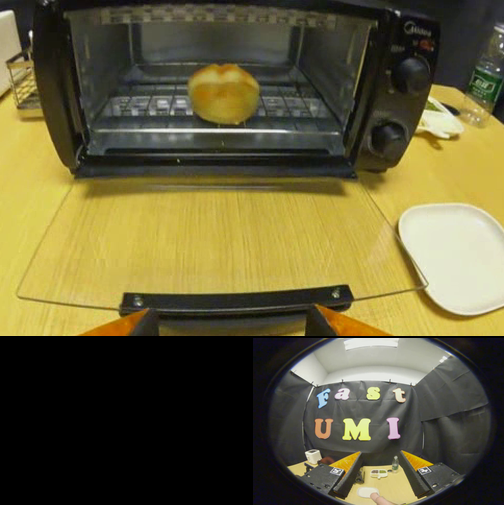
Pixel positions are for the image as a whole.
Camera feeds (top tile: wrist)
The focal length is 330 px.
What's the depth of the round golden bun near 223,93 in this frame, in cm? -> 28.4
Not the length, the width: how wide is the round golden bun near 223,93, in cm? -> 6.4
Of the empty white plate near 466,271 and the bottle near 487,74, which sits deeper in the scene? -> bottle
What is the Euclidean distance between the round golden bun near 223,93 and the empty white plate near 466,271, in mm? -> 281
